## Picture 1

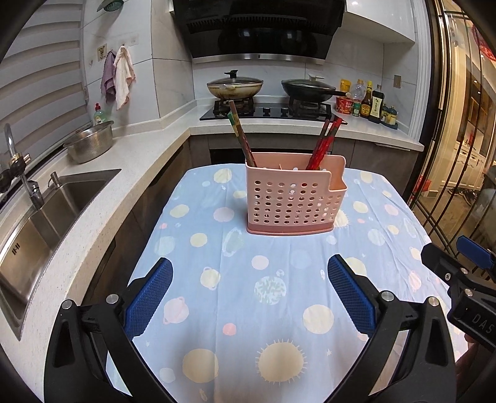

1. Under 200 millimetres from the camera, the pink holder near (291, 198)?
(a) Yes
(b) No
b
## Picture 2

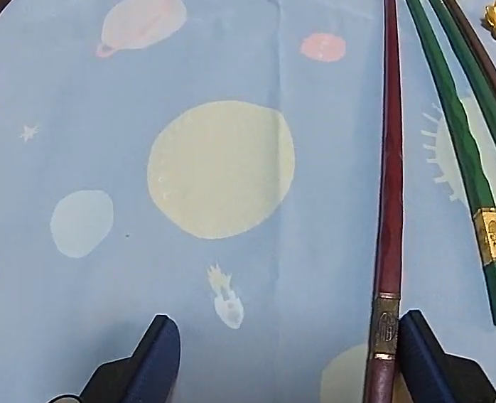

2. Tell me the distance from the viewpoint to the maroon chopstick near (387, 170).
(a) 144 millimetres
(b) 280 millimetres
a
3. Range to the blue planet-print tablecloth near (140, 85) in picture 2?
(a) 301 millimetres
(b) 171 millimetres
b
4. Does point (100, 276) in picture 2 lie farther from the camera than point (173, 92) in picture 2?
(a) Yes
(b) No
b
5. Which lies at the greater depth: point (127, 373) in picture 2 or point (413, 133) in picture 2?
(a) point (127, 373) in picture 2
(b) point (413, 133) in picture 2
b
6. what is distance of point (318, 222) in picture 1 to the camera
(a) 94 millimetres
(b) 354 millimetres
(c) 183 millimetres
b
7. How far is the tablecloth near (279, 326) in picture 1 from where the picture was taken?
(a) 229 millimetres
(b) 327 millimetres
a
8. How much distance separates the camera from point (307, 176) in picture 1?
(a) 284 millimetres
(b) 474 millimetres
a
